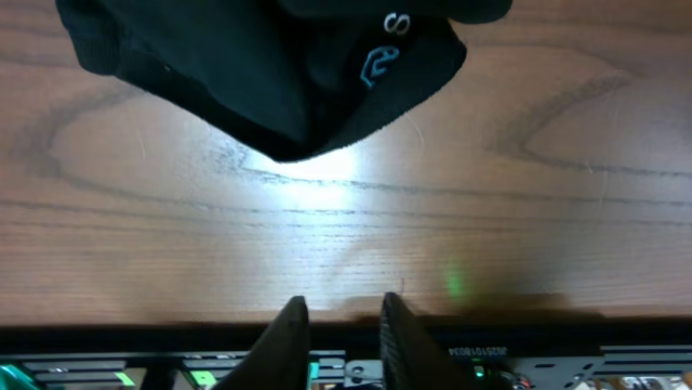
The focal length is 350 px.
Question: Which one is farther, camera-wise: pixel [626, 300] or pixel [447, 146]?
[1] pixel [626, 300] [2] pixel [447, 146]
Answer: 1

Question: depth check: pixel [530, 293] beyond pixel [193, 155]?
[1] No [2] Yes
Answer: 2

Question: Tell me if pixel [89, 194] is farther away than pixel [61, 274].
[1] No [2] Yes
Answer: 1

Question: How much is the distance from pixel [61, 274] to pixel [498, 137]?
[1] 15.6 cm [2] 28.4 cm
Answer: 2

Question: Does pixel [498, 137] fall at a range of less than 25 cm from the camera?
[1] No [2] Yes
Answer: 2

